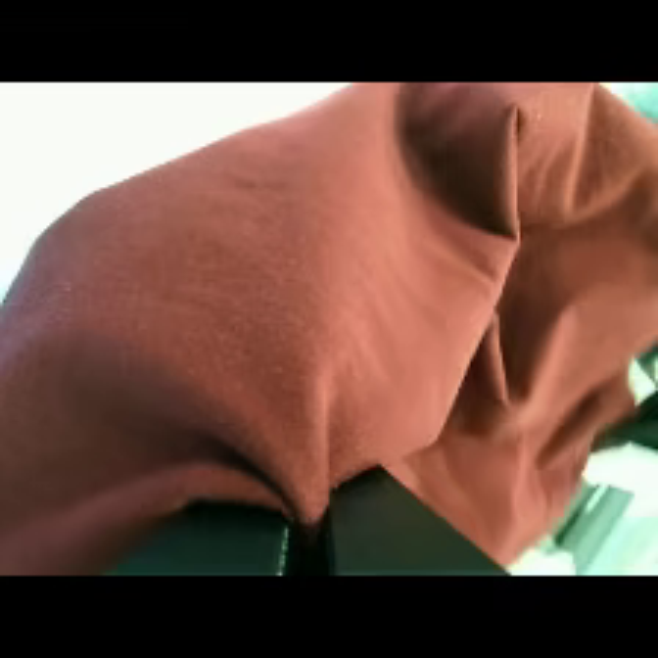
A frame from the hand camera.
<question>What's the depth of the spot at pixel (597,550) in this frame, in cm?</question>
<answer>58.2</answer>
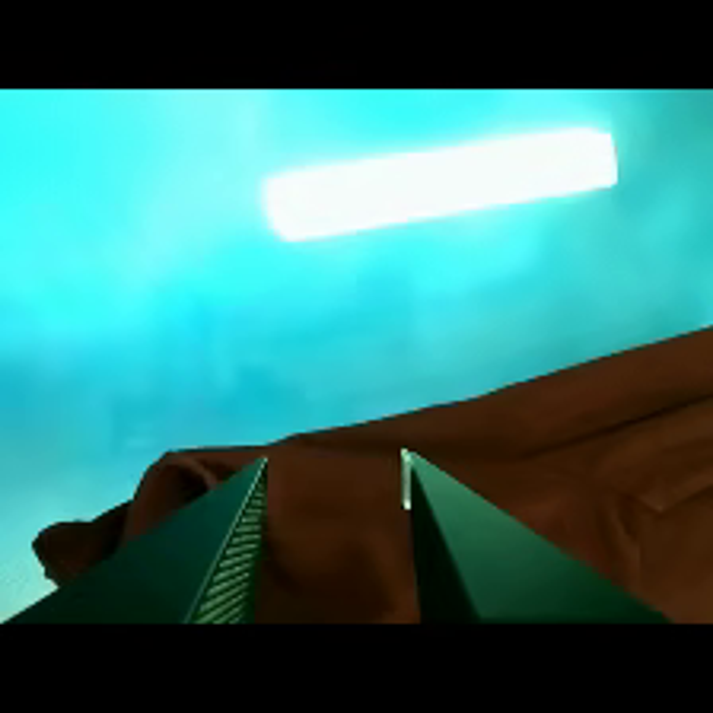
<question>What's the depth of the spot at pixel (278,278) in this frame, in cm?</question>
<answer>30.4</answer>
